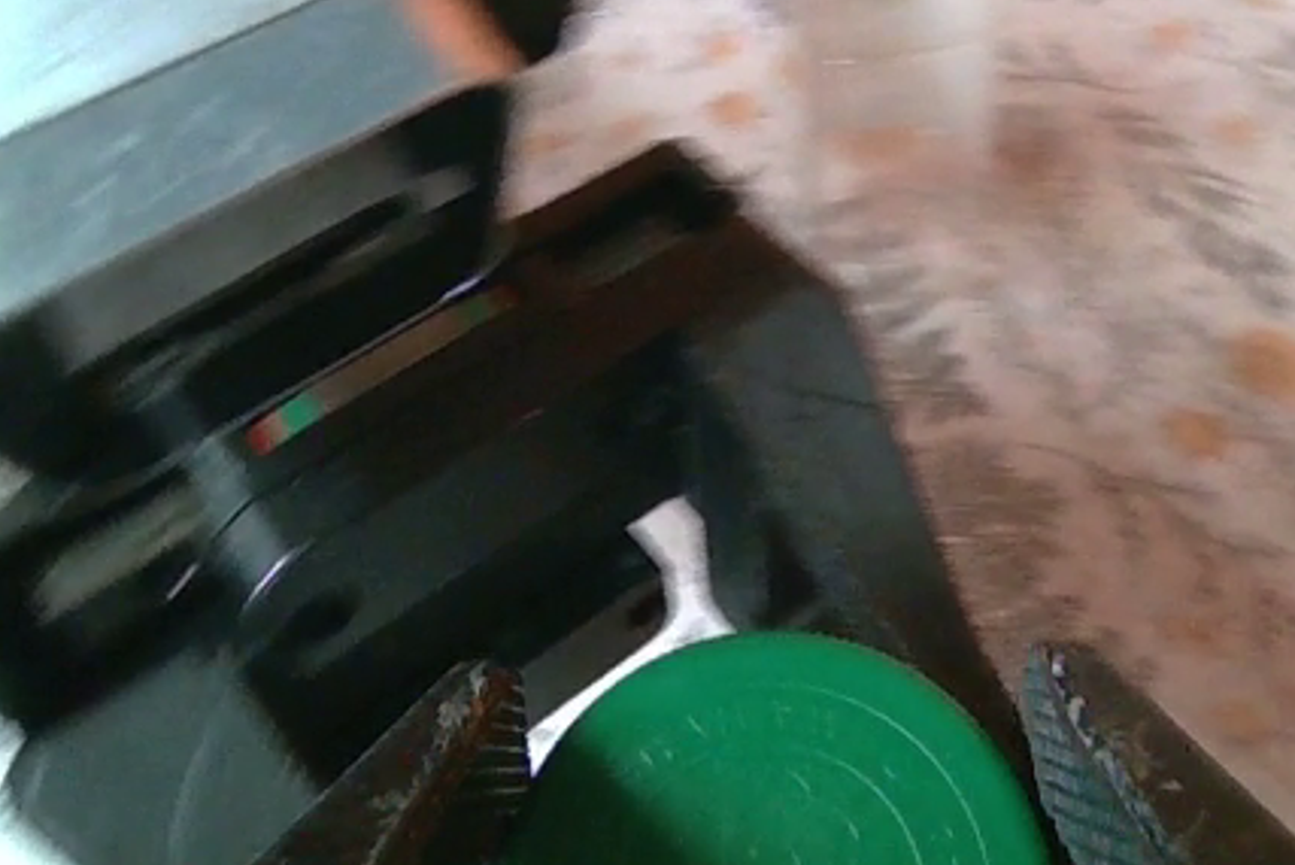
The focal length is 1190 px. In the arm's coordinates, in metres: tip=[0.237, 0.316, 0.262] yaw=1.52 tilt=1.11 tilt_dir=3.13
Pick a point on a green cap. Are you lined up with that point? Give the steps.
Green cap: pixel (765, 851)
Where the gripper would land, going straight down: (766, 710)
Offset right in the image: about 0.001 m
Offset up in the image: about -0.013 m
Image right, in the arm's axes = (cos(yaw), sin(yaw)) = (cos(1.52), sin(1.52)) = (0.051, 0.999)
Image up, in the arm's axes = (-sin(yaw), cos(yaw)) = (-0.999, 0.051)
Move = offset right * image right + offset up * image up = 0.001 * (0.051, 0.999) + (-0.013) * (-0.999, 0.051) = (0.013, 0.000) m
Target = tip + move = (0.237, 0.316) + (0.013, 0.000) = (0.250, 0.316) m
Distance to move = sqrt(0.013^2 + 0.000^2) = 0.013 m
Lined up (within 0.02 m)? 0.013 < 0.02, so yes
